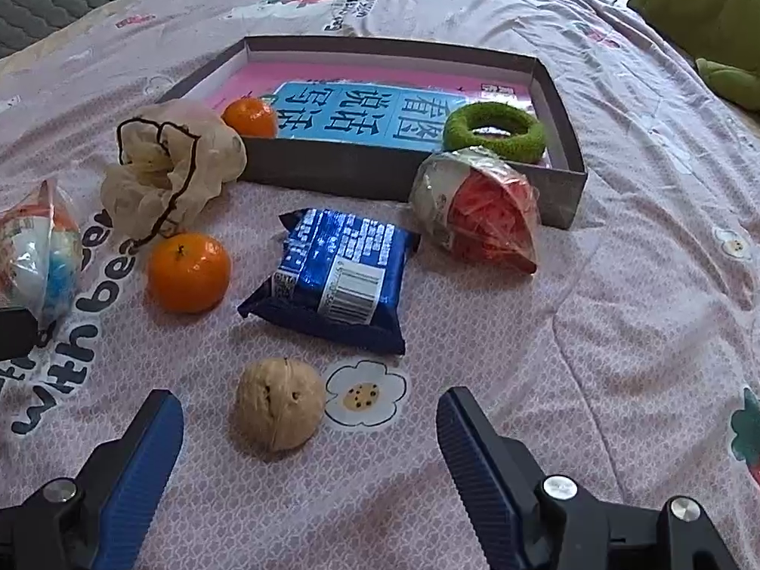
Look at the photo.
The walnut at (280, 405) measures 0.032 m across.
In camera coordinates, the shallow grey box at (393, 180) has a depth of 0.256 m.
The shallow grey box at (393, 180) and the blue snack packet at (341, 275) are 0.095 m apart.
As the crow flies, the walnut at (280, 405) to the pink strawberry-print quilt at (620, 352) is 0.152 m.
